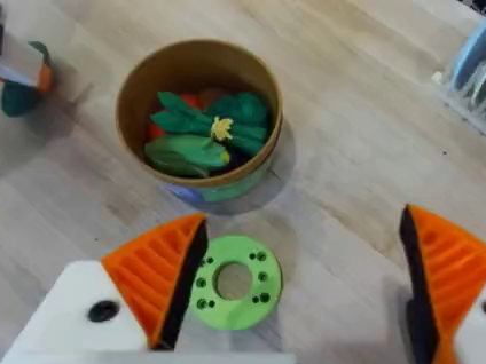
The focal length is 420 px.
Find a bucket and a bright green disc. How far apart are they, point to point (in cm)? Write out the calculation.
Bucket: at (190, 66), depth ≈ 39.9 cm
Bright green disc: at (229, 315), depth ≈ 37.9 cm
Gap across the image ≈ 23.5 cm
Depth gap = 39.9 - 37.9 = 2.0 cm
Straight-line distance = √(gap across the image² + depth gap²) = √(23.5² + 2.0²) = 23.6 cm
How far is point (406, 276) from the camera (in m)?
0.411
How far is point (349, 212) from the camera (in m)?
0.430
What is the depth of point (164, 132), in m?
0.382
